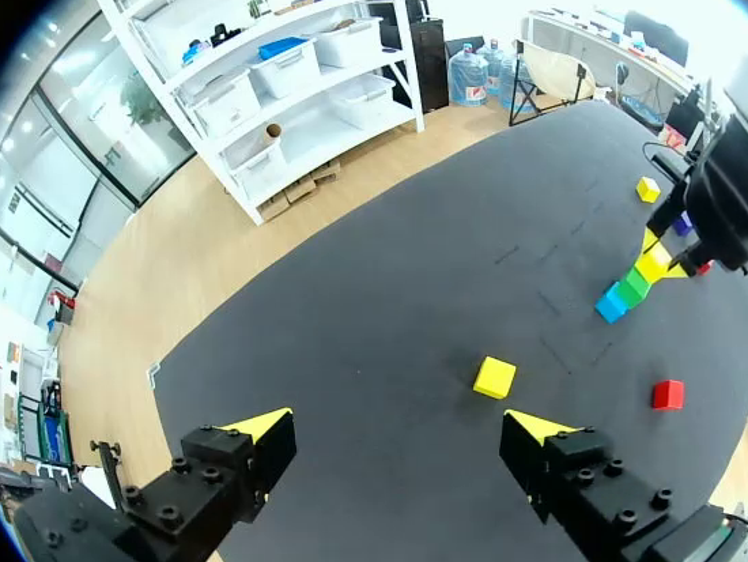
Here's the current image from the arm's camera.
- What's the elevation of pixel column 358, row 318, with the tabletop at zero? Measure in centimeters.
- Approx. 0.0 centimeters
